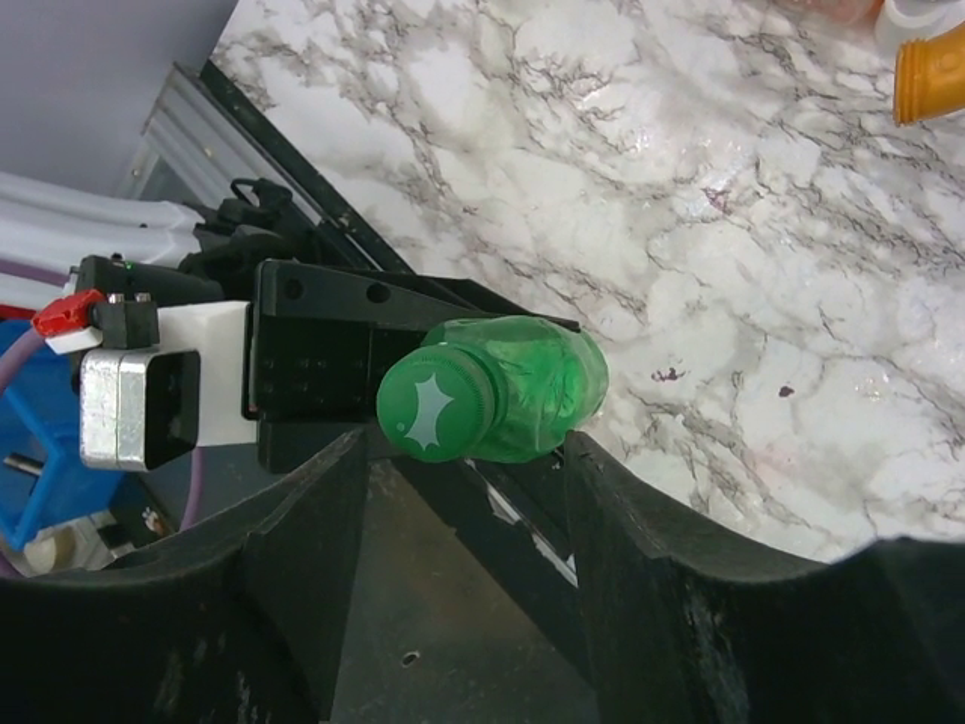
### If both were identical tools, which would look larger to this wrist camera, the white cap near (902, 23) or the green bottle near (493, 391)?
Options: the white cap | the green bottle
the green bottle

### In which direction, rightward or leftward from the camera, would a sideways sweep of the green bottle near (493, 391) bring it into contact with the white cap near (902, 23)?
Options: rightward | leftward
rightward

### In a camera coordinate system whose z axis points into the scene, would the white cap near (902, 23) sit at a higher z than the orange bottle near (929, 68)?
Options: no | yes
yes

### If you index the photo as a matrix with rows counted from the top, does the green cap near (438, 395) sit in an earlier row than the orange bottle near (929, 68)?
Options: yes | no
no

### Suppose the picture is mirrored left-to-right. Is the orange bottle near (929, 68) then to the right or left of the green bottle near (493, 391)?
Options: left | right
left

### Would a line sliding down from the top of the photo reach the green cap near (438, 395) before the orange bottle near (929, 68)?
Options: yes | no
no

